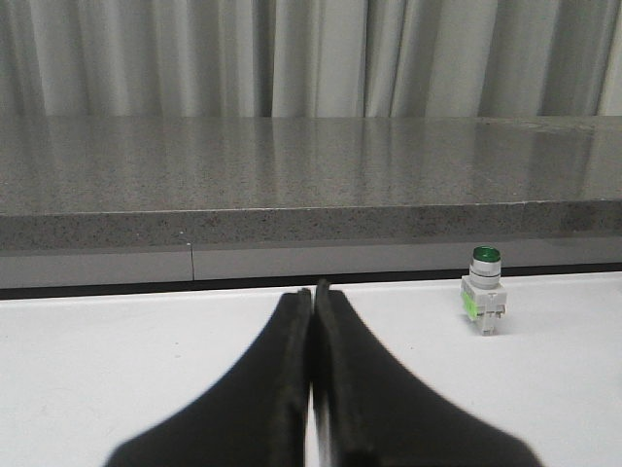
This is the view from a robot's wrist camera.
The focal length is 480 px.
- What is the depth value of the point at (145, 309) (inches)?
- Depth: 19.5 inches.
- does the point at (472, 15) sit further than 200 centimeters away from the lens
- no
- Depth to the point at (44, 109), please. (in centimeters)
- That's 105.5 centimeters.
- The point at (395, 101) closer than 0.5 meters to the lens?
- no
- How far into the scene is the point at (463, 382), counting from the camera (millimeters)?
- Estimated at 399 millimeters.
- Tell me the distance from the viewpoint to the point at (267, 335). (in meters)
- 0.096 meters from the camera.
